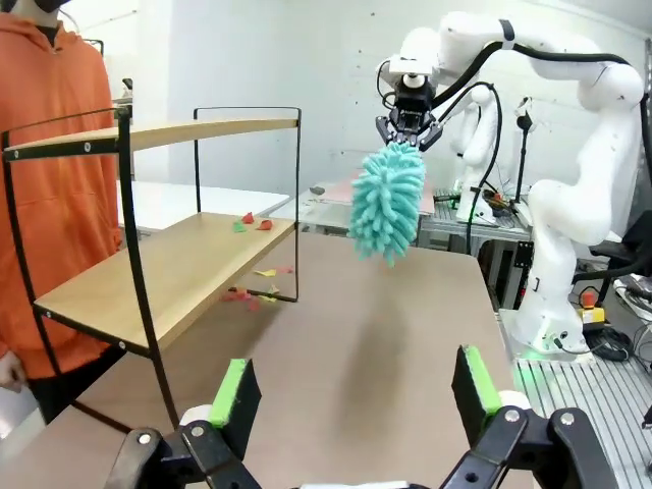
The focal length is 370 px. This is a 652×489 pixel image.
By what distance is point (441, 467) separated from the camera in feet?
1.189

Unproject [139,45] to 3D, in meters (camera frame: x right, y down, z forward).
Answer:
(-1.076, -1.204, 1.579)

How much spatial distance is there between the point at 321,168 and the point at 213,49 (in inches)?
66.59

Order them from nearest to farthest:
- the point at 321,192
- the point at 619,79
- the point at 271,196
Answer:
1. the point at 619,79
2. the point at 271,196
3. the point at 321,192

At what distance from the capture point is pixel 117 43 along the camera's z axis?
2984 millimetres

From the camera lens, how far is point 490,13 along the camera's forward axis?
2620 mm

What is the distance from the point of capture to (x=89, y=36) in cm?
294.0

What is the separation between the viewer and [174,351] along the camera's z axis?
1.750 ft

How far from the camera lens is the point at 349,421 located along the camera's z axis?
0.431m

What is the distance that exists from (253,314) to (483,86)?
1.567m

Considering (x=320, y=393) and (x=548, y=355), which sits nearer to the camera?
(x=320, y=393)

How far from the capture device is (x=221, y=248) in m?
0.510

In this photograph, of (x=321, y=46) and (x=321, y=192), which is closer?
(x=321, y=192)

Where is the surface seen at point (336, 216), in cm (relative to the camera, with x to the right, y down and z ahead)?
(1.7, -28.1, 219.2)

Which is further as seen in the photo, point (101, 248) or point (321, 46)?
point (321, 46)

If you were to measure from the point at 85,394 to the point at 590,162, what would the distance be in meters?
1.005

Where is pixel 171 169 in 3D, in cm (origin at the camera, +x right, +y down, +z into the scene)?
(-93.1, -53.8, 192.6)

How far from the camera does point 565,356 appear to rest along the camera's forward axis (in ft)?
2.421

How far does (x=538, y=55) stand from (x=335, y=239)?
70.1 cm

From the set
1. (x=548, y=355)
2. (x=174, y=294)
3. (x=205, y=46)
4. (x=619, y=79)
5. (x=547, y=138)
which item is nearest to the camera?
(x=174, y=294)

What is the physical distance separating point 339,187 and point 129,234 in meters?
1.896

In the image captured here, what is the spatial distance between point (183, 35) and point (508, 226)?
207.0 centimetres

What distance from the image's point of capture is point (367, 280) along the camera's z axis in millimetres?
805
